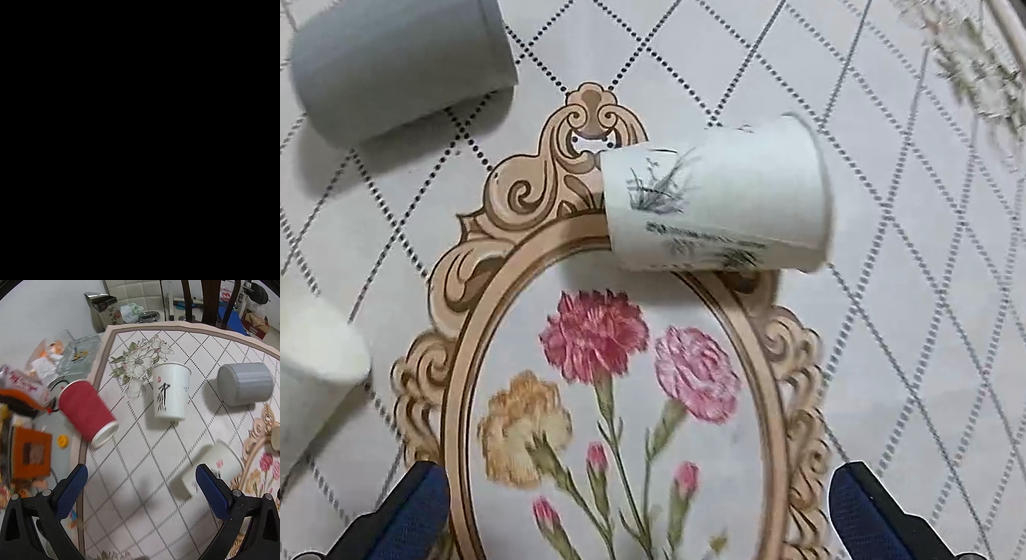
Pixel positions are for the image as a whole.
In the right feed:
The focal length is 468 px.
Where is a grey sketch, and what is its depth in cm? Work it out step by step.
Location: (656, 187)
Endpoints: (630, 176), (690, 182)
Size in pixels = √((690 − 630)² + (182 − 176)²) = 60 px
Real size ≈ 2.3 cm
Distance = focal length × real size / size in pixels = 468 × 2.3 / 60 = 17.9 cm
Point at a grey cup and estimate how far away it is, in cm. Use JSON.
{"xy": [403, 45], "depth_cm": 15.5}
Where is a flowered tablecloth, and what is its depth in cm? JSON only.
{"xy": [907, 350], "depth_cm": 23.8}
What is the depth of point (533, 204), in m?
0.224
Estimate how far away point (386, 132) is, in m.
0.219
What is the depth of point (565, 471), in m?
0.214
